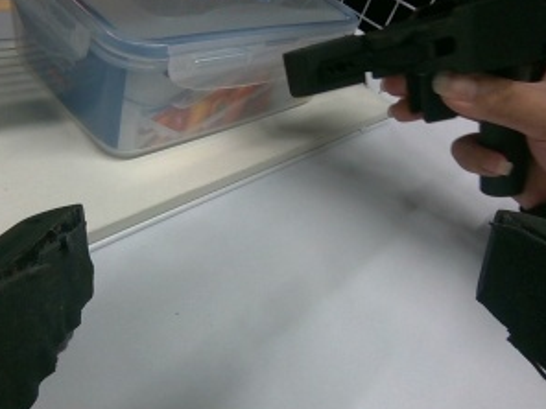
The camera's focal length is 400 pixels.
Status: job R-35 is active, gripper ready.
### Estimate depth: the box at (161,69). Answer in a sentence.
It's roughly 17.7 cm from the lens.

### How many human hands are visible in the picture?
One hand

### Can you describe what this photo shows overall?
A clear plastic container with a blue-edged lid sits on a pale raised surface, next to a lower white surface. On the right, a hand holds a dark device with a grip. Dark gripper fingers show at the left and right edges.

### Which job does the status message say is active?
The active job is R-35.

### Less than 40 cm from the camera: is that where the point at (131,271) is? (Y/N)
Y

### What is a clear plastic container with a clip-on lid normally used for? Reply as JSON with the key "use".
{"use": "storing food or small items"}

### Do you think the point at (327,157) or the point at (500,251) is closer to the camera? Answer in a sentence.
It's the point at (500,251).

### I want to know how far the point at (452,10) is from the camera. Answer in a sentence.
I'd estimate 19.3 cm.

